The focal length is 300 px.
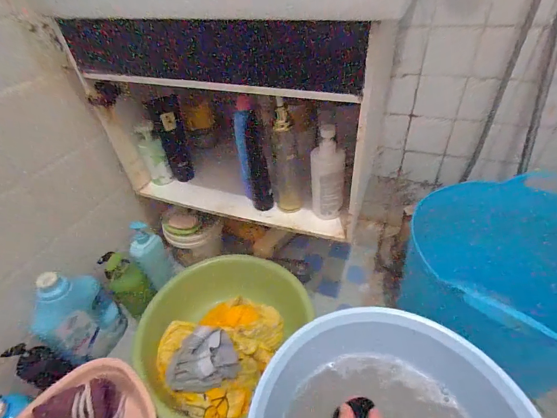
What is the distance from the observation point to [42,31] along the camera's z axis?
632 mm

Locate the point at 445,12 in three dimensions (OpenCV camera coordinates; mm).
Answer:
(376, -443, 686)

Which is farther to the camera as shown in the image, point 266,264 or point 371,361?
point 266,264

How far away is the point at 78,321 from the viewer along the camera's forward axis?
0.706 metres

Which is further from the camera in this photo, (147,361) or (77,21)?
(147,361)

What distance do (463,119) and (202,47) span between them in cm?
67.5

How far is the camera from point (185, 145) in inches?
31.26

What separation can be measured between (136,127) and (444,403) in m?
0.824

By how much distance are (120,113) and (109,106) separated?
0.025 meters

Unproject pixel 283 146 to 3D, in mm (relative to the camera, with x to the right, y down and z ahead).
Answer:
(10, -128, 620)

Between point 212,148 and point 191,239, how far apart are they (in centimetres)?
26.7

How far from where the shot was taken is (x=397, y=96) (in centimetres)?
83.0

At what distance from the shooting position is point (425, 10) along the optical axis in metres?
0.697

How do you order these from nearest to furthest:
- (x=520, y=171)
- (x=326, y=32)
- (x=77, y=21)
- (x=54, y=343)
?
(x=326, y=32) → (x=77, y=21) → (x=54, y=343) → (x=520, y=171)

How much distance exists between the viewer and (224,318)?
0.765 meters

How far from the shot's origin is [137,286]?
0.850 metres

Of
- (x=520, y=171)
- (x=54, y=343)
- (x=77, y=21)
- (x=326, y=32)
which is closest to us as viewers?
(x=326, y=32)

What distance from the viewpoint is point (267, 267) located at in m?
0.824

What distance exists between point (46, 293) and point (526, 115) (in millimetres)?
1146

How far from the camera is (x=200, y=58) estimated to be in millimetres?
538

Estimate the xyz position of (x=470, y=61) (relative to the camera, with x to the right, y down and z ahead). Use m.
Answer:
(0.453, -0.349, 0.720)

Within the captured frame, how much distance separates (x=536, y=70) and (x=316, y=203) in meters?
0.565
